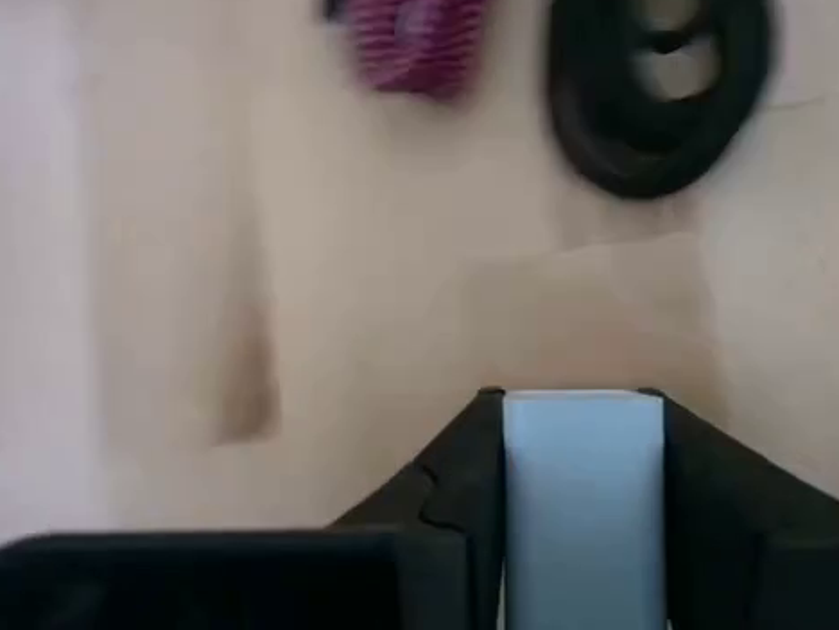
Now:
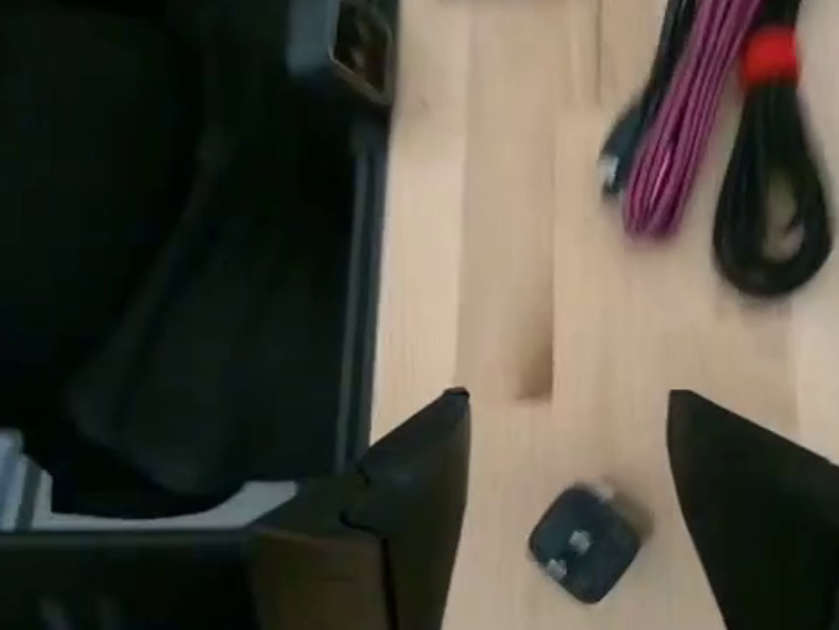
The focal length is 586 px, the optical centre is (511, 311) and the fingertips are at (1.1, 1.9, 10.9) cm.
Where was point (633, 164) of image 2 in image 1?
out of view
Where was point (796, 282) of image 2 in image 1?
[708, 156]
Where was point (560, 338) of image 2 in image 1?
[281, 318]
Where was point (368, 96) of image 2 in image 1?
out of view
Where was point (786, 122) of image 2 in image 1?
out of view
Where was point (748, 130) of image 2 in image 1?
out of view
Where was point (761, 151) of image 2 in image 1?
out of view
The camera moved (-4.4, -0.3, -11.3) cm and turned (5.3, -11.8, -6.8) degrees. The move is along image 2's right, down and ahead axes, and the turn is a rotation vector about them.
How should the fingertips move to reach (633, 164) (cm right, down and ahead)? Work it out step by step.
Same point in image 1: out of view, so can't triangulate
Estimated depth ≈ 22.9 cm
Right of the camera = (x - centre x) × depth / focal length = (633 - 511) × 22.9 / 586 = 4.8 cm
Down from the camera = (y - centre y) × depth / focal length = (164 - 311) × 22.9 / 586 = -5.7 cm
From the fingertips = (right, down, depth) - fingertips = (4.8, -5.7, 22.9) - (1.1, 1.9, 10.9) = (3.7, -7.6, 12.0) cm
Between the fingers? no
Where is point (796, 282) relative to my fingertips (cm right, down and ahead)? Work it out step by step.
Same point in image 1: (708, 156)
Lens distortion: small
Without the rotation = (708, 156) rotated by (-5.3, 11.8, 6.8) degrees = (865, 234)
Disparity in x = 865 - 796 = 69 px
Pixels from centre = 865 - 511 = 354 px
Depth = (focal length × move right - pixels from centre × move ahead) / disparity = (586 × (-4.4) - 354 × (-11.3)) / 69 = (-2578.4 - (-4000.2)) / 69 = 1421.8 / 69 = 20.6 cm
Right of the camera = (x - centre x) × depth / focal length = (796 - 511) × 20.6 / 586 = 10.0 cm
Down from the camera = (y - centre y) × depth / focal length = (282 - 311) × 20.6 / 586 = -1.0 cm
From the fingertips = (right, down, depth) - fingertips = (10.0, -1.0, 20.6) - (1.1, 1.9, 10.9) = (8.9, -2.9, 9.7) cm
Between the fingers? no
